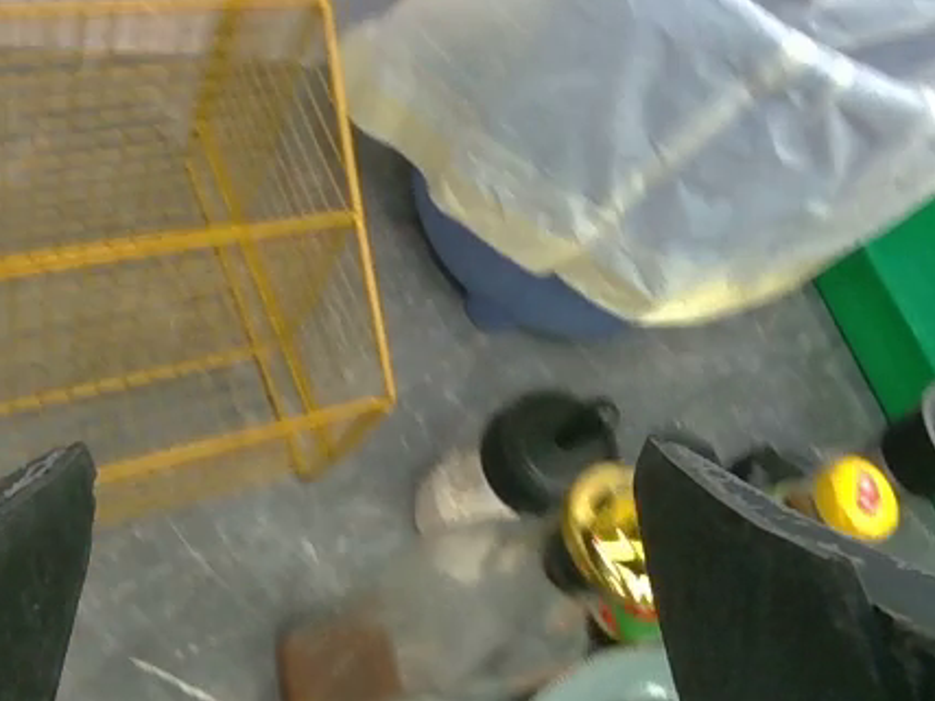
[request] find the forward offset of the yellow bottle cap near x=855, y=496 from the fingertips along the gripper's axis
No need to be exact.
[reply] Estimated 4in.
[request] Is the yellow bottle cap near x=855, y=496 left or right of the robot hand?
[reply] right
